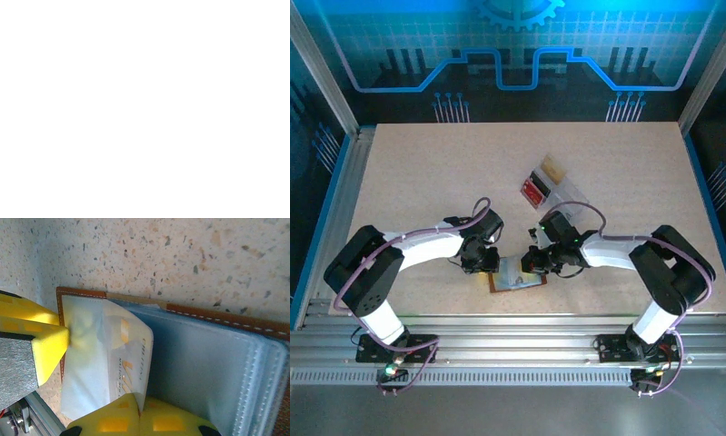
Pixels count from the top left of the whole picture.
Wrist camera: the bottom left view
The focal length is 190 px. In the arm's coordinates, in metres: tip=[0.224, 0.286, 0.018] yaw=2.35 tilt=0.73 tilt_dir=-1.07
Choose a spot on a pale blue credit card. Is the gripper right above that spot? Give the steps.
Pale blue credit card: at (129, 345)
Spot straight below the gripper: (155, 393)
Error right in the image ~ -0.005 m
Error up in the image ~ 0.030 m
Image right, in the arm's axes = (cos(yaw), sin(yaw)) = (cos(2.35), sin(2.35)) = (-0.703, 0.711)
Image up, in the arm's axes = (-sin(yaw), cos(yaw)) = (-0.711, -0.703)
Move = error right * image right + error up * image up = -0.005 * (-0.703, 0.711) + 0.030 * (-0.711, -0.703) = (-0.018, -0.025) m
New position = tip + move = (0.224, 0.286) + (-0.018, -0.025) = (0.206, 0.261) m
Length of the move = sqrt((-0.018)**2 + (-0.025)**2) = 0.031 m
Lined up (within 0.02 m)? 0.031 >= 0.02, so no
